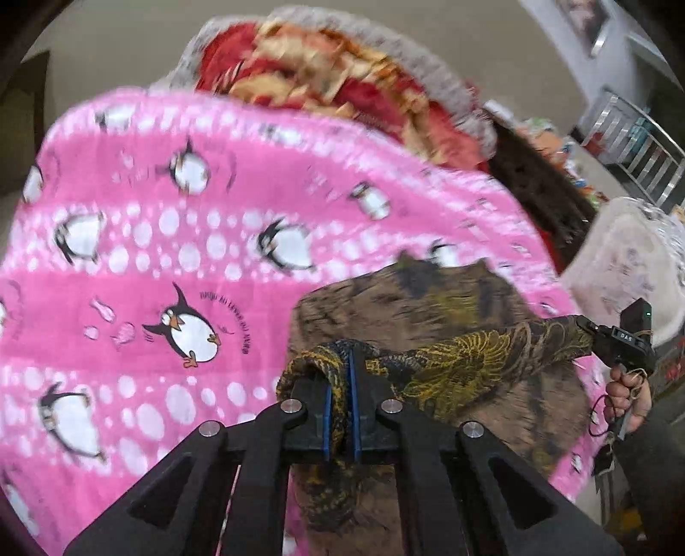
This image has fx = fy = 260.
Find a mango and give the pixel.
Can't see any mango
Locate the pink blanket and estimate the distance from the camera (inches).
(x=141, y=257), 5.8 inches
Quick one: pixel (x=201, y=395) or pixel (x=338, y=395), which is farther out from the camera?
pixel (x=201, y=395)
